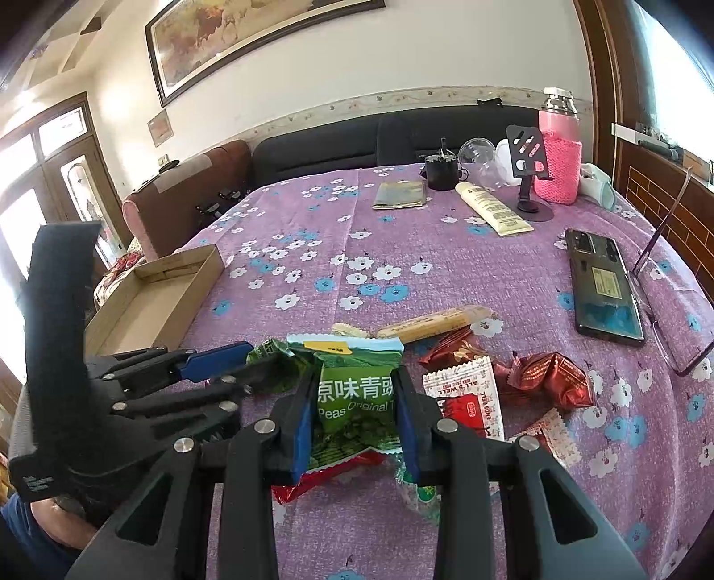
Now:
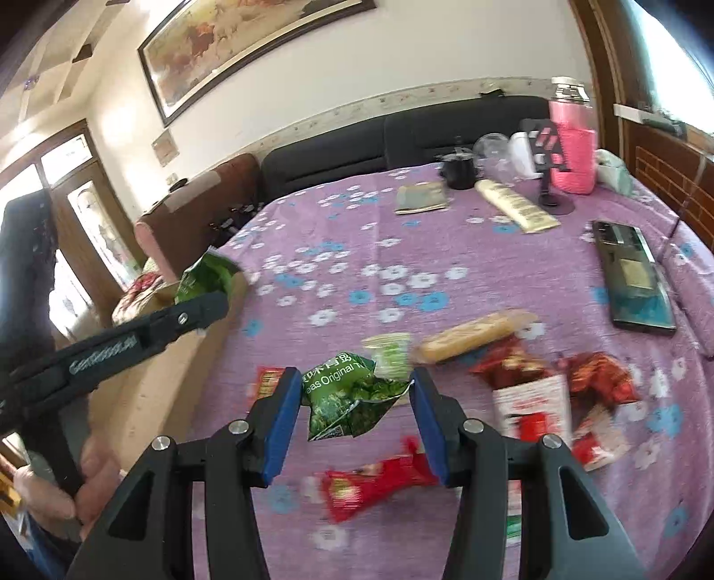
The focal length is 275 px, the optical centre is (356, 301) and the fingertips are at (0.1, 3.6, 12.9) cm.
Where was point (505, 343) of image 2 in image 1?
[458, 336]
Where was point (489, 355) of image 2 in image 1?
[440, 346]
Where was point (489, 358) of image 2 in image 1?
[439, 350]
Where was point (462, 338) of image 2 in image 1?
[413, 327]
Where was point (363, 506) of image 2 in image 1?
[305, 486]
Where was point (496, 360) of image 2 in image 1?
[444, 351]
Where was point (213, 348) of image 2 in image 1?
[183, 325]
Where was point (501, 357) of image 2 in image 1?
[451, 349]
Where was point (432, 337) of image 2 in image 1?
[387, 326]
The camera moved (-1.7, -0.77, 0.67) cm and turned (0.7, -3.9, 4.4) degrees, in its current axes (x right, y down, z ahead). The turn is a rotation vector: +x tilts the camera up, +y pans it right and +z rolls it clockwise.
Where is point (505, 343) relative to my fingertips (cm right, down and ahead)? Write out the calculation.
Same point in image 1: (458, 336)
Lens distortion: too large to triangulate
Estimated depth ≈ 15.9 cm
Right of the camera ≈ 9.7 cm
Down from the camera ≈ 2.7 cm
Offset = (right, down, depth) - fingertips = (9.7, 2.7, 15.9) - (0.1, 3.6, 12.9) = (9.6, -0.9, 3.0) cm
Between the fingers? no
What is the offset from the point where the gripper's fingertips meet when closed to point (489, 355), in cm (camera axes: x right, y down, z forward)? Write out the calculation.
Same point in image 1: (440, 346)
Lens distortion: too large to triangulate
Estimated depth ≈ 15.3 cm
Right of the camera ≈ 8.2 cm
Down from the camera ≈ 3.3 cm
Offset = (right, down, depth) - fingertips = (8.2, 3.3, 15.3) - (0.1, 3.6, 12.9) = (8.1, -0.3, 2.4) cm
Between the fingers? no
